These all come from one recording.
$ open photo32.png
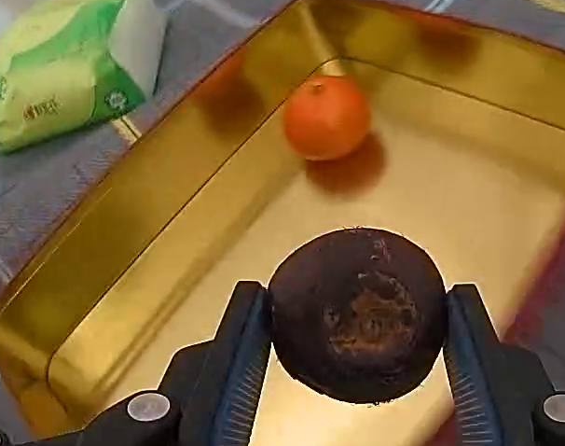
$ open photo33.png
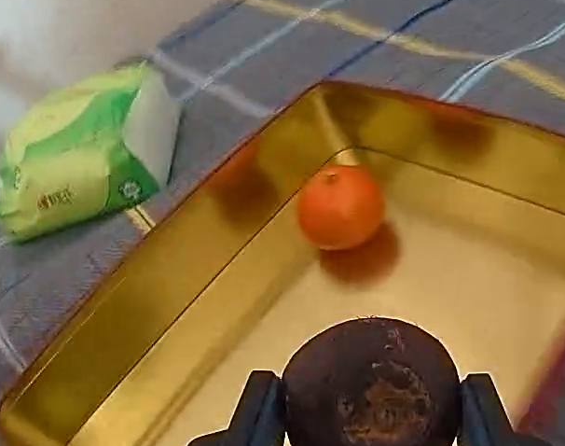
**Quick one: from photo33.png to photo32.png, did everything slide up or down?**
up

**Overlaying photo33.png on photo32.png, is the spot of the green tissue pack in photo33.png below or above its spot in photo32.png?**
below

